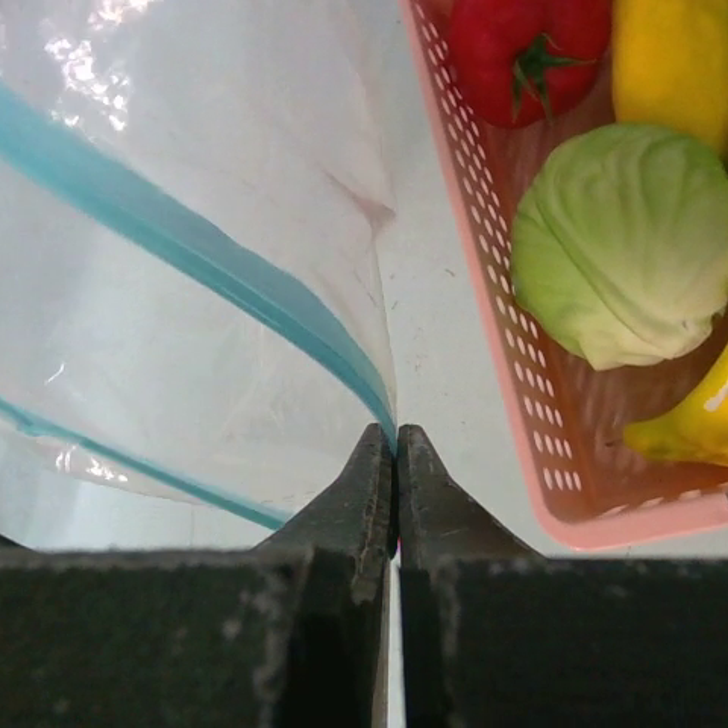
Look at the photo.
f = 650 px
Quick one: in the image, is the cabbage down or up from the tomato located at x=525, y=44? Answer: down
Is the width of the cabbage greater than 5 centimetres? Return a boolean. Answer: true
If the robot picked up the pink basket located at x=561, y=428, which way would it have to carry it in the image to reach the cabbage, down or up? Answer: up
